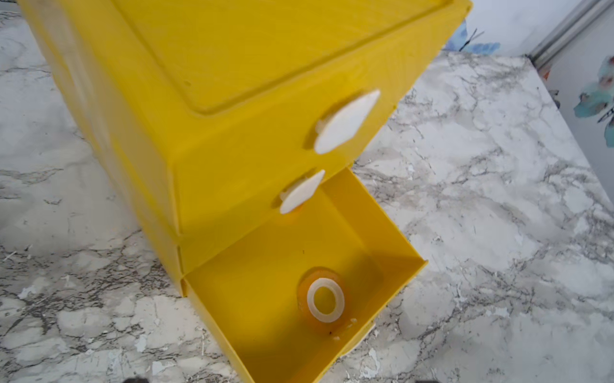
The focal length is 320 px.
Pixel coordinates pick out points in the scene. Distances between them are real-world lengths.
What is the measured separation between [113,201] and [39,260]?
0.07m

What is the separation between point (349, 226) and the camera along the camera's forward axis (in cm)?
35.4

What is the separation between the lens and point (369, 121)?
0.708 ft

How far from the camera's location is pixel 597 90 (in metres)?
0.60

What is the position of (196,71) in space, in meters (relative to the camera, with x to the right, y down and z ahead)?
(-0.039, -0.039, 0.113)

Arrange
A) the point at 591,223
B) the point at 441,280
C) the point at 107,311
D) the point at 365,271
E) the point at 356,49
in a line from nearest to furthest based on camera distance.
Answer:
the point at 356,49 < the point at 107,311 < the point at 365,271 < the point at 441,280 < the point at 591,223

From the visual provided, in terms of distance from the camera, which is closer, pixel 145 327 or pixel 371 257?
pixel 145 327

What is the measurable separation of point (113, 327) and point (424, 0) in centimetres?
30.7

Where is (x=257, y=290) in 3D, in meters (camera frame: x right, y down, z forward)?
(-0.048, 0.089, 0.300)

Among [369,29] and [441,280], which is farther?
[441,280]

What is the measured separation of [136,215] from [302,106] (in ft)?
0.68

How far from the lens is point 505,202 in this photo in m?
0.45

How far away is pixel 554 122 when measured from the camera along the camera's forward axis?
563 mm

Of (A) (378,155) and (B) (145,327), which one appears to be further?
(A) (378,155)

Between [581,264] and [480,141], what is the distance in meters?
0.20

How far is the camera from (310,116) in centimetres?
14.8

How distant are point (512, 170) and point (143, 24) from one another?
506 millimetres

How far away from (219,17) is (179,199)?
6.8cm

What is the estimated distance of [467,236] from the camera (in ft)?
1.35

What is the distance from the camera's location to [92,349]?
243mm

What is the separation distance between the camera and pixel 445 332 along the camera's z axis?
347 mm

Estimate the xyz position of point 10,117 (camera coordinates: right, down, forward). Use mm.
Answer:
(-295, -69, 302)

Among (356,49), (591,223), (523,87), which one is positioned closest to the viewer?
(356,49)
